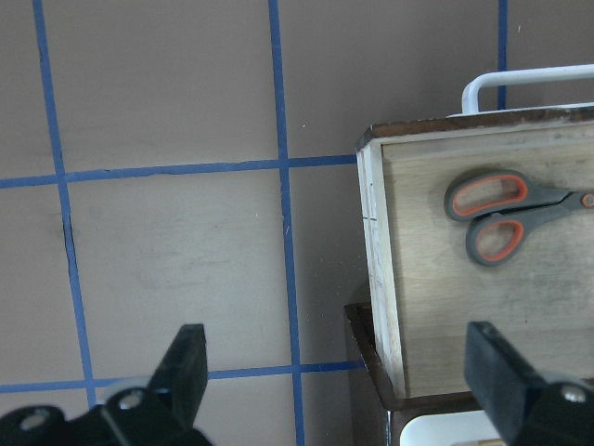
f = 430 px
Question: How far must I push the gripper forward so the fingertips line up with the scissors? Report lengths in cm. Answer in a sentence.
Answer: Along the gripper's pointing direction, the scissors lie ahead of the fingertips by 20.8 cm.

Question: The scissors - right of the hand or not? Return a boolean.
Answer: True

Question: Along the gripper frame's vertical axis, how far is the scissors from where the gripper points? Report lengths in cm. Answer in a sentence.
Answer: The TCP, moving up or down in the tool frame to center on the scissors, needs to go 0.9 cm up.

